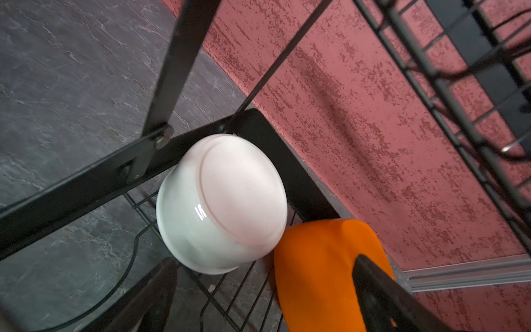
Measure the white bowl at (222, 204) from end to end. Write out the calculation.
Real span ≈ 10.7 cm
Endpoints: (159, 230), (279, 176)
Span in pixels = √((279 − 159)² + (230 − 176)²) = 132 px
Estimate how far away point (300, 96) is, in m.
0.37
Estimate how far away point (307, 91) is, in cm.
35.5
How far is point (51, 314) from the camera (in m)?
0.11
